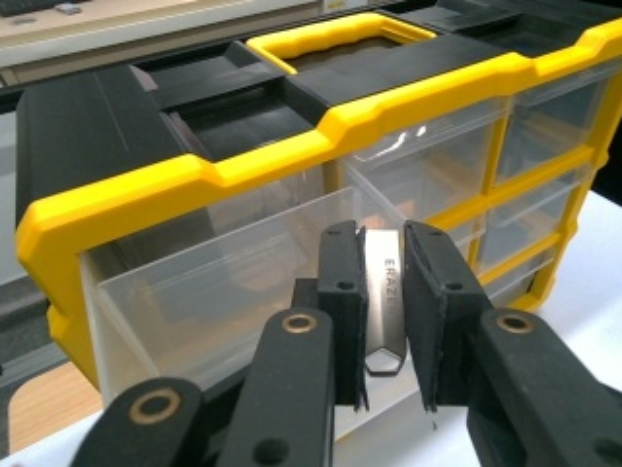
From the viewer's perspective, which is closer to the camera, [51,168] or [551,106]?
[51,168]

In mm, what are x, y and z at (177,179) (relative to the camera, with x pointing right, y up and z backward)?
(-51, 21, -166)

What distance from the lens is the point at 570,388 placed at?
5.4cm

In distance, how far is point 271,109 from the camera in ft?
0.716

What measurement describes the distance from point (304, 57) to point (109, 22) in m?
1.040

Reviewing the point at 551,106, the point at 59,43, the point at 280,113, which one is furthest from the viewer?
the point at 59,43

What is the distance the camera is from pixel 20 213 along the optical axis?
0.168 m

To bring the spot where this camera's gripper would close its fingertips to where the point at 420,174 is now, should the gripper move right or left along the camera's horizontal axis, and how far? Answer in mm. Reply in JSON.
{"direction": "right", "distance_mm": 50}

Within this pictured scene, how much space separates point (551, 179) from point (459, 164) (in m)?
0.110

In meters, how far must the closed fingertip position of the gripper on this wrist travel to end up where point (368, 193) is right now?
0.078

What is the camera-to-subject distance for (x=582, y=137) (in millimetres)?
325

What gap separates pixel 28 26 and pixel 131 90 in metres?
1.141

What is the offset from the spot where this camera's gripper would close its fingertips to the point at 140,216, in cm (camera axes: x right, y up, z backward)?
(-8.1, 1.4, -5.2)

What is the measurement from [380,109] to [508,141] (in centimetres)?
12.7

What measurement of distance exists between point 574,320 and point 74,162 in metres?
0.498

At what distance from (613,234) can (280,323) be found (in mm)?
629

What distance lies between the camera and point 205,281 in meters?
0.181

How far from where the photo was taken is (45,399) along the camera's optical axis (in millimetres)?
473

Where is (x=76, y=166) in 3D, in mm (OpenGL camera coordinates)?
(-94, 27, -176)

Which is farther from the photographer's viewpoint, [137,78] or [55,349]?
[55,349]

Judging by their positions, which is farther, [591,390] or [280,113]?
[280,113]

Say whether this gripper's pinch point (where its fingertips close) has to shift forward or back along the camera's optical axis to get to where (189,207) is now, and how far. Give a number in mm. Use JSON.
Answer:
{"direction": "forward", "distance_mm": 59}

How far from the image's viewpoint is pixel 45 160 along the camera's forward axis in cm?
18.3

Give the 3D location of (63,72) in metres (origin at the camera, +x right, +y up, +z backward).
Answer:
(-0.631, 0.410, -1.111)

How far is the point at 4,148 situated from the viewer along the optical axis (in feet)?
3.793

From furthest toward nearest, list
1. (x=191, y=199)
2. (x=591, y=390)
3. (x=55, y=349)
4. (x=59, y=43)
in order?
(x=55, y=349) > (x=59, y=43) > (x=191, y=199) > (x=591, y=390)

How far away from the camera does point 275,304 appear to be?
207 mm
